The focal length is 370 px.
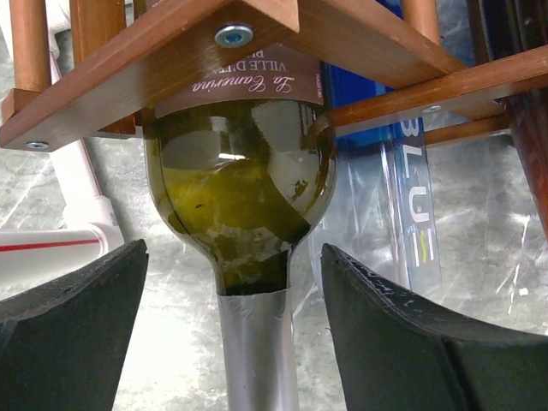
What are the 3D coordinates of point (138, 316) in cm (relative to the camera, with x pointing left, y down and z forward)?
(10.7, 8.8, 28.4)

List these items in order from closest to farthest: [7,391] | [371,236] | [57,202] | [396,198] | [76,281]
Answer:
[7,391], [76,281], [396,198], [371,236], [57,202]

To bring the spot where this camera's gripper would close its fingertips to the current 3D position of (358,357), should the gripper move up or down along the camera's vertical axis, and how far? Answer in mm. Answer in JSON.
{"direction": "down", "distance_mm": 22}

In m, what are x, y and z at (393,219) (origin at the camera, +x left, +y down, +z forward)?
(-0.062, 0.007, 0.196)

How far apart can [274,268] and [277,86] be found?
0.063 metres

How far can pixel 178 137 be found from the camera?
0.119 metres

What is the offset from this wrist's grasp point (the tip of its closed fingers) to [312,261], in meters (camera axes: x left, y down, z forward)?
(-0.047, 0.026, 0.150)

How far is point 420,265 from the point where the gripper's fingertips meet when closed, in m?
0.115

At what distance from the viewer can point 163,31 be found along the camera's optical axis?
0.232 ft

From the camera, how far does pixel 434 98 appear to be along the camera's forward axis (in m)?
0.141

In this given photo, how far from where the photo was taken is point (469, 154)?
31.4 cm

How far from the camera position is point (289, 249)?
0.450 feet

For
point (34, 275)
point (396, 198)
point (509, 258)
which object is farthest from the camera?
point (509, 258)

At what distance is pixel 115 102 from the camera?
0.330 feet

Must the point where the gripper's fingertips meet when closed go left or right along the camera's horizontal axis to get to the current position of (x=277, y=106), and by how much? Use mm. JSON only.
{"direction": "right", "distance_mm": 18}

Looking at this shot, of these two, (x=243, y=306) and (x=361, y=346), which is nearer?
(x=361, y=346)

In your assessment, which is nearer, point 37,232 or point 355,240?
point 37,232

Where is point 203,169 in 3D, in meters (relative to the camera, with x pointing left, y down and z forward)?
(0.023, -0.011, 0.119)

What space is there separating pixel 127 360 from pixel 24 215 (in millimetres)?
141

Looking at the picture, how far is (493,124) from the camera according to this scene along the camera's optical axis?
0.218 metres

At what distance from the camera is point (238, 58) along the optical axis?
0.083 m

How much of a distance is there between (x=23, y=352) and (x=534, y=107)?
200mm

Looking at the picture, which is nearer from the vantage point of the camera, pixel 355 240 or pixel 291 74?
pixel 291 74

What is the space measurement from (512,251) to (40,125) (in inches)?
13.47

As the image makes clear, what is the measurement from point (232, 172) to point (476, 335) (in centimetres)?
7.9

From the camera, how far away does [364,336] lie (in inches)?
3.79

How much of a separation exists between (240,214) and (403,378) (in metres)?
0.068
